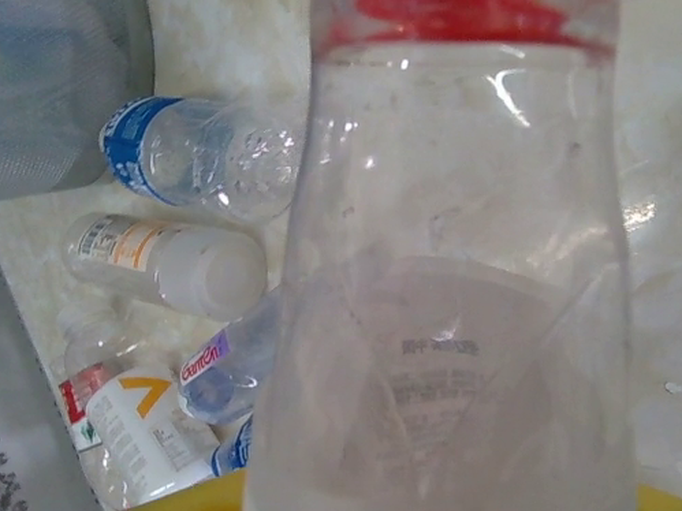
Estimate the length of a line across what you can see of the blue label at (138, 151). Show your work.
True size: about 5.5 cm
Edges: (136, 192), (142, 98)
Apparent size = sqrt((142 - 136)^2 + (192 - 98)^2) = 94 px
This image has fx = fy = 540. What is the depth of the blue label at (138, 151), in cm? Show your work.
Distance = focal length * true size / apparent size = 540 * 5.5 / 94 = 31.6 cm
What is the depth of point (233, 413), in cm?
35.0
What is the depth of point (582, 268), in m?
0.24
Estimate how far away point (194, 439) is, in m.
0.40
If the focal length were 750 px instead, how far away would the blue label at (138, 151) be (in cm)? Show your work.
Distance = focal length * true size / apparent size = 750 * 5.5 / 94 = 43.9 cm
